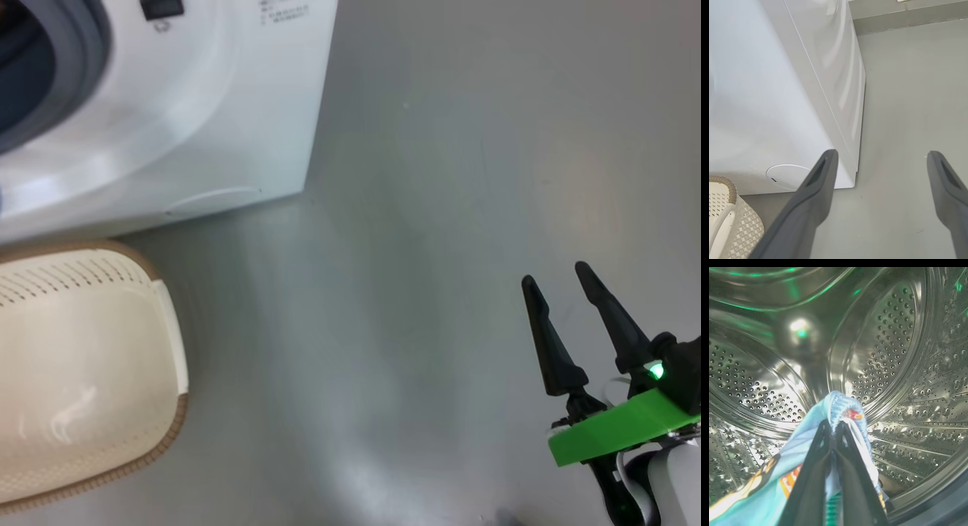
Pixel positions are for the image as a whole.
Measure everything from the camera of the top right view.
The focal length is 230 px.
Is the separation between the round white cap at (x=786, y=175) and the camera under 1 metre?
Yes
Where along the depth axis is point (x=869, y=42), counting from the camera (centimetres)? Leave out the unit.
85
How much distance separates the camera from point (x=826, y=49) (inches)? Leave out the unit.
15
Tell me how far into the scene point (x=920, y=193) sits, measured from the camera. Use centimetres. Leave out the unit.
44
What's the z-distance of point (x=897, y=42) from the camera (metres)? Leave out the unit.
0.80
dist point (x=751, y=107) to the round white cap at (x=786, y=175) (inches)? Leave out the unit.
8
